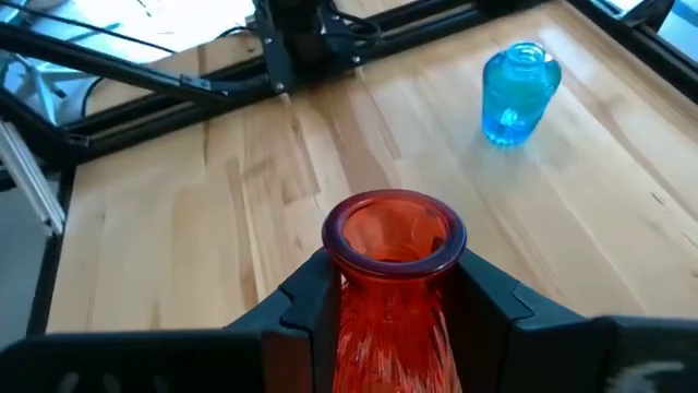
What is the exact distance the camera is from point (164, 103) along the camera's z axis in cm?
50.0

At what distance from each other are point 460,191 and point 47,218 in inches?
19.44

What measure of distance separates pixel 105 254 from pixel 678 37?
71.1 centimetres

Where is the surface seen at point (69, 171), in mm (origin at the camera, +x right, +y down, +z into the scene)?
(-398, -35, 484)

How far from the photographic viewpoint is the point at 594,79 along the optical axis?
0.412 meters

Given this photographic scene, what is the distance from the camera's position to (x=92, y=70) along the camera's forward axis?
39.3 centimetres

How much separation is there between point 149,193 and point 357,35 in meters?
0.335

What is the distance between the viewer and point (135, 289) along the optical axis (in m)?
0.373

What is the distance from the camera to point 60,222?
43.5 centimetres

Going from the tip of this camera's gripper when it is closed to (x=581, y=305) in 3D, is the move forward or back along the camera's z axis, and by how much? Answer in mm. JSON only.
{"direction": "forward", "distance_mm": 183}

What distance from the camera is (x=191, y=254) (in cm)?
38.3

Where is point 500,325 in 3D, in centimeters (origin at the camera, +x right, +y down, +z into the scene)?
(2.6, 2.4, 6.5)

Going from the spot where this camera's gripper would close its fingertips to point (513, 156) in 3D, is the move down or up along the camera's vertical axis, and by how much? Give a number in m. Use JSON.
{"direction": "up", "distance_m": 0.062}

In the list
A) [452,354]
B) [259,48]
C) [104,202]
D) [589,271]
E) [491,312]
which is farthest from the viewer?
[259,48]

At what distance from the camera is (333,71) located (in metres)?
0.472

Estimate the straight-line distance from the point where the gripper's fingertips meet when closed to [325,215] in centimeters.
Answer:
27.5

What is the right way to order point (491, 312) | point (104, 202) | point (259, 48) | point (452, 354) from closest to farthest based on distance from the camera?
point (491, 312) < point (452, 354) < point (104, 202) < point (259, 48)

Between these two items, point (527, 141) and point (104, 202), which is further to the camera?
point (104, 202)

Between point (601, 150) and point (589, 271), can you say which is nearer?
point (589, 271)

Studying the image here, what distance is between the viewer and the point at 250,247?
37.6 centimetres

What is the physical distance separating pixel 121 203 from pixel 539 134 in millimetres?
504

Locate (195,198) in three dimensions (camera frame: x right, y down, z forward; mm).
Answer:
(-194, 1, 424)

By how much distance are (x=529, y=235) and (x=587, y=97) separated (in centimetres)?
19.3

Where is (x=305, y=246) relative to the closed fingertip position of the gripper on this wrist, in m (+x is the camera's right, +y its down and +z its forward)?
(-0.063, 0.032, 0.257)

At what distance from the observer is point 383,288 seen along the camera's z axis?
0.084 meters

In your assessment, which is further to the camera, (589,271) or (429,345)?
(589,271)
